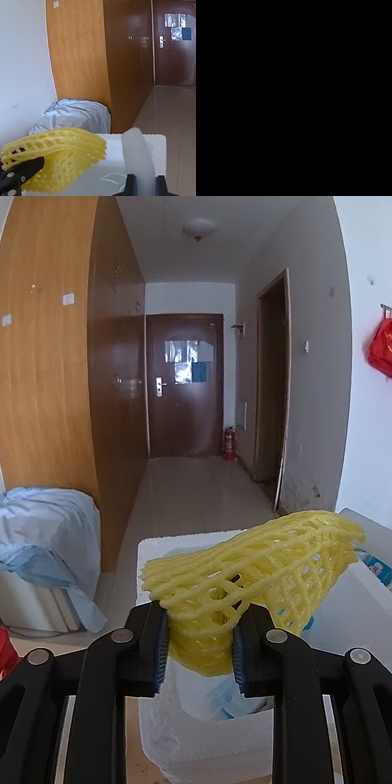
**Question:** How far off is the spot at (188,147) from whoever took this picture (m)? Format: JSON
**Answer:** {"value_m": 1.51}

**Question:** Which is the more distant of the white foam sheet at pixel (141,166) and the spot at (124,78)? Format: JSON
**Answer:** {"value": "spot at (124,78)"}

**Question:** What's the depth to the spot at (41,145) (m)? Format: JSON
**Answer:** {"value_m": 0.15}

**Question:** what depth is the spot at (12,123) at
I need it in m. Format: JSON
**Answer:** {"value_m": 1.23}

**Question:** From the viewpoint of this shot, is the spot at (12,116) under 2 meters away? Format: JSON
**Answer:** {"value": true}

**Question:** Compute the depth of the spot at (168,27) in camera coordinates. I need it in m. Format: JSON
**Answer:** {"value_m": 3.25}

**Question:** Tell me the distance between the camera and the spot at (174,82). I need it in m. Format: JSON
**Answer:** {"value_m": 3.54}

